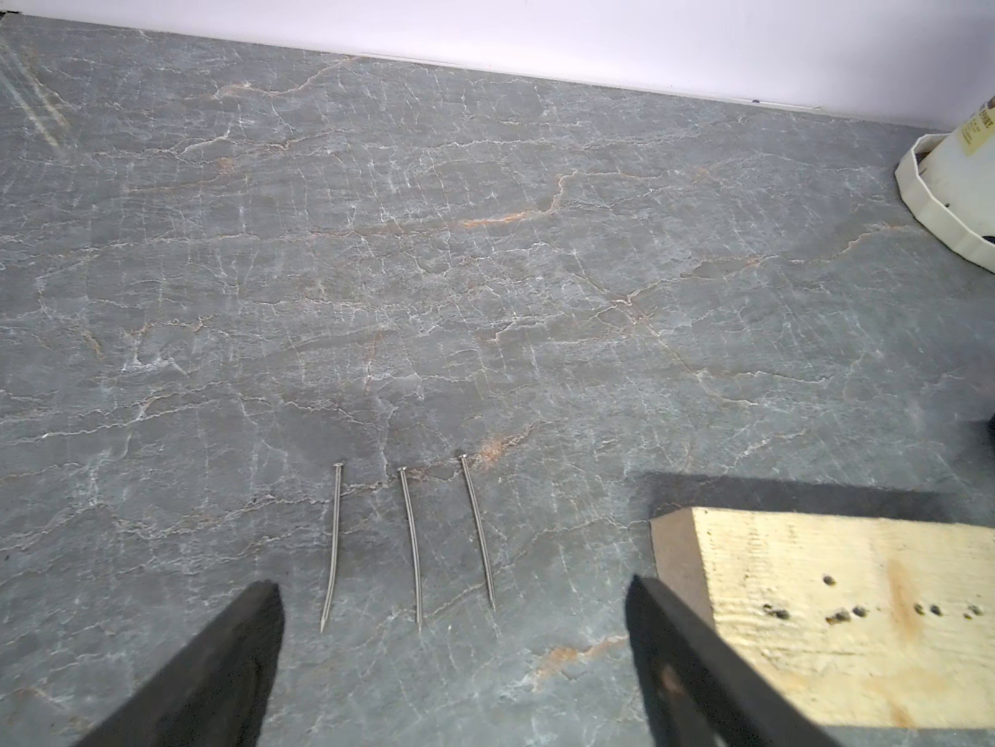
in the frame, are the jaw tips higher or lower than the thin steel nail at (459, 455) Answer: In the frame, the jaw tips appear lower than the thin steel nail at (459, 455).
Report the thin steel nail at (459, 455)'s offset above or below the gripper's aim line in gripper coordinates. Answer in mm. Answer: The gripper should go 63 millimeters down.
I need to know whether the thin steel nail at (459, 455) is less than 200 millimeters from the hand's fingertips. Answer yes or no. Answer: yes
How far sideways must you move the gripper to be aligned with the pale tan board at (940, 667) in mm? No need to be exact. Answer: About 217 millimeters right, I think.
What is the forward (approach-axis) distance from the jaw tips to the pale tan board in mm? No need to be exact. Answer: 46 millimeters more.
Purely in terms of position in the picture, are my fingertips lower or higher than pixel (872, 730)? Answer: In the picture, the fingertips appear higher than pixel (872, 730).
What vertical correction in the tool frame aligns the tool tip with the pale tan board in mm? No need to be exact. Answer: 105 millimeters down in the tool frame.
